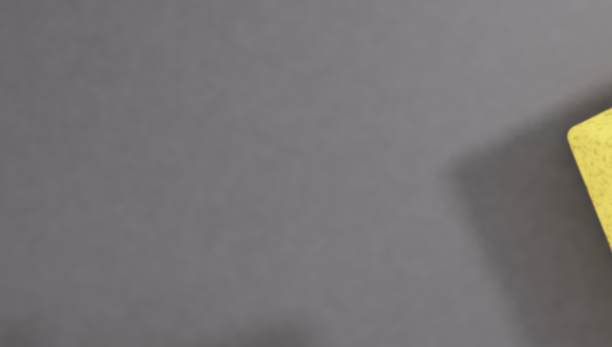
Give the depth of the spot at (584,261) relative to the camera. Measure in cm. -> 15.3 centimetres
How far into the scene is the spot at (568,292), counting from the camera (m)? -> 0.156 metres
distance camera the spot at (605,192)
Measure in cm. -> 13.5 centimetres
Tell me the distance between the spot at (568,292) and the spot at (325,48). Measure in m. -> 0.108 metres
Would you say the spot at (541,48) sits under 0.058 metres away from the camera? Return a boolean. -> false
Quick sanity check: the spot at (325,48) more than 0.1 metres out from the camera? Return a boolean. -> true
